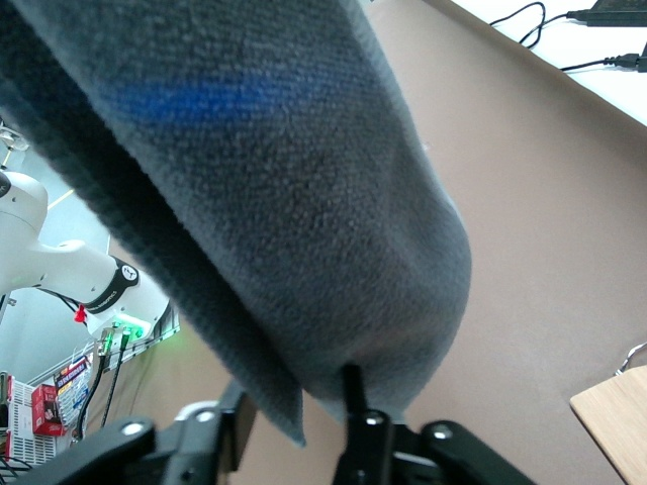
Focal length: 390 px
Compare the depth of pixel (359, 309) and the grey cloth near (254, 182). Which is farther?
pixel (359, 309)
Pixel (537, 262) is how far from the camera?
56.3 centimetres
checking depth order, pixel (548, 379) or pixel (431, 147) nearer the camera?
pixel (548, 379)
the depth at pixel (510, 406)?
49.0 centimetres
